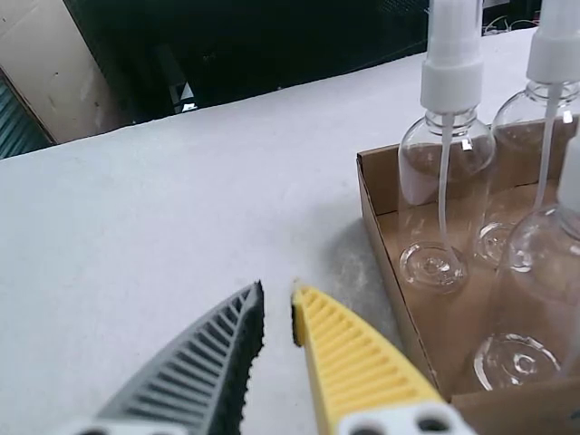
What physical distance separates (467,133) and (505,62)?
1.270ft

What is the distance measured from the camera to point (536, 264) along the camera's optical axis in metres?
0.190

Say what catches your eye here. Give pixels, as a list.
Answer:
- box wall [385,246]

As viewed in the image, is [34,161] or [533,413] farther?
[34,161]

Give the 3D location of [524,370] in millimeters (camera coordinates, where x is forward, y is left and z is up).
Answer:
(231, -131, -85)

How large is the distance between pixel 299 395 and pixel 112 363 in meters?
0.141

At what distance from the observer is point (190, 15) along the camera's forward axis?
69.4 centimetres

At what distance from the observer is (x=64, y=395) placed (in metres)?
0.285

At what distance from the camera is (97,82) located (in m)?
2.085

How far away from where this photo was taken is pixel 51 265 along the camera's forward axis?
38.7 cm

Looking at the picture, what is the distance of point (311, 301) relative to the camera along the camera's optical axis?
12.8cm

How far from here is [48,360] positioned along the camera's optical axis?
0.309 m

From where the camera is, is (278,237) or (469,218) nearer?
(469,218)

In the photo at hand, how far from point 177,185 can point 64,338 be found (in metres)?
0.186

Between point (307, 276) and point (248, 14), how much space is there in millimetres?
512

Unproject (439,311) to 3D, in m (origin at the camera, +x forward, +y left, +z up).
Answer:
(0.281, -0.100, -0.063)

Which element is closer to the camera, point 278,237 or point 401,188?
point 401,188

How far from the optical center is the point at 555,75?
0.778 ft
